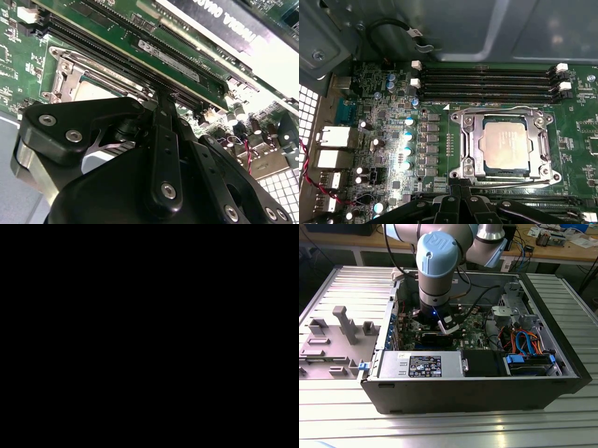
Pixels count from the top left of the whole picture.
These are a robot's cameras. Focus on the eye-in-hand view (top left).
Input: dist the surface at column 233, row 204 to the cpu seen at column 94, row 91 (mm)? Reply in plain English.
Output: Going straight from the surface at column 233, row 204 to the cpu seen at column 94, row 91 covers 131 mm.
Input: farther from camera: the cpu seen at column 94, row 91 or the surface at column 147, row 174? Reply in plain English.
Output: Of the cpu seen at column 94, row 91 and the surface at column 147, row 174, the one farther from the camera is the cpu seen at column 94, row 91.
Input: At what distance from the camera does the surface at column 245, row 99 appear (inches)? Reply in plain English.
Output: From where the picture was taken, the surface at column 245, row 99 is about 6.1 in away.
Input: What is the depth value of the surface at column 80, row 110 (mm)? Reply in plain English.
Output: From the viewpoint of this photo, the surface at column 80, row 110 is 85 mm away.
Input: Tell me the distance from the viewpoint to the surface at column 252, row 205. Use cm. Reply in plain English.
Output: Measured from the camera, the surface at column 252, row 205 is 8.2 cm away.
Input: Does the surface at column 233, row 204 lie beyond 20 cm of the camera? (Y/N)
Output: N
